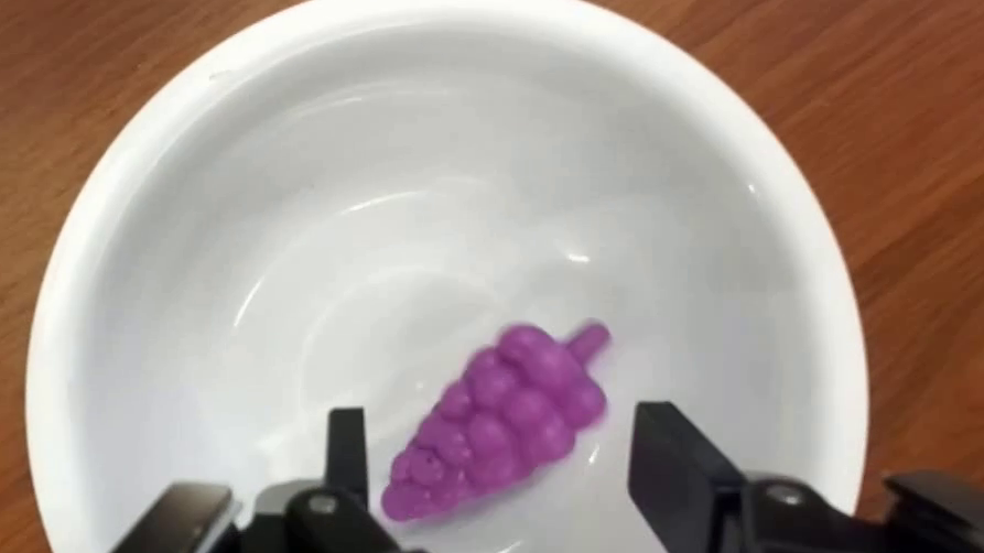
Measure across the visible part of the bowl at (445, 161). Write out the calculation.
Real span ~ 19.4 cm
Edge pixels: (49, 264), (860, 338)
Span in pixels = sqrt((860 - 49)**2 + (338 - 264)**2) = 814 px
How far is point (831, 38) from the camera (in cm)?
28.0
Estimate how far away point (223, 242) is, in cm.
23.7
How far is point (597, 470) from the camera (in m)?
0.266
